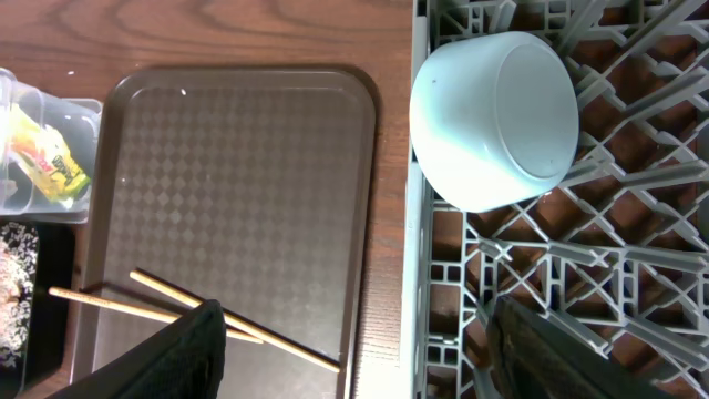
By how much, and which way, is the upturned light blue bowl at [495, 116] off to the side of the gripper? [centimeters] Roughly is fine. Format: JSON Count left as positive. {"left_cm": -8}
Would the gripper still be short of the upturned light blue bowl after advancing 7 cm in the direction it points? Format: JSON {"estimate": true}
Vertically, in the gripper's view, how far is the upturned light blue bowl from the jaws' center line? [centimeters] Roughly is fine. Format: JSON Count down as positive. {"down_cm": -3}
